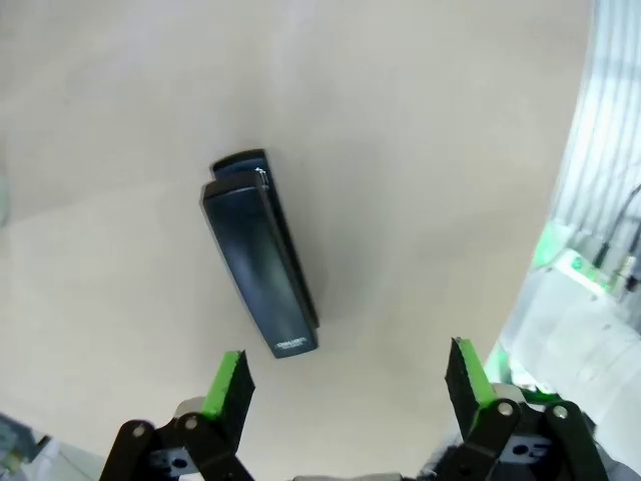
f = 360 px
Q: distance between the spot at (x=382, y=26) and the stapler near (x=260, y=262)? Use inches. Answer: Measured in 3D, the distance from the spot at (x=382, y=26) to the stapler near (x=260, y=262) is 5.9 inches.
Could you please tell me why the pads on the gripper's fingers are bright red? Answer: The pads on the gripper's fingers are actually green, not red.
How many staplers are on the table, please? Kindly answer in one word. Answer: One
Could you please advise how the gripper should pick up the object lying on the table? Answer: Grip it across its narrow sides.
